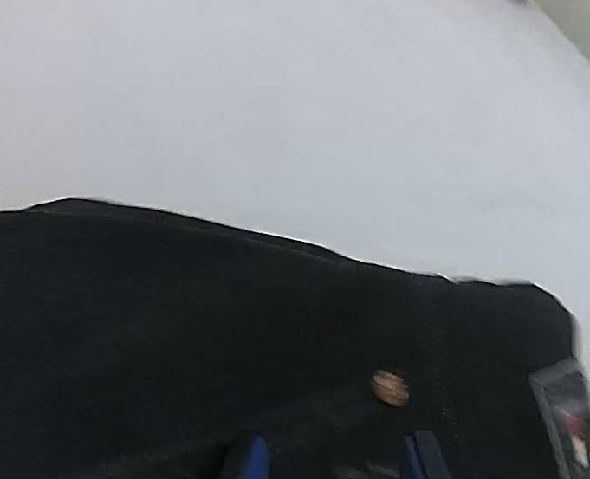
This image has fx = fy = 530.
Q1. is the white bed seen at <88, 56> nearer to camera compared to the point at <216, 380>
A1. Nope.

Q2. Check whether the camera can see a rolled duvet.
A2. Nope.

Q3. Looking at this photo, what's the depth of the black pants seen at <175, 343>? Use cm.
A3. Roughly 16.0 cm.

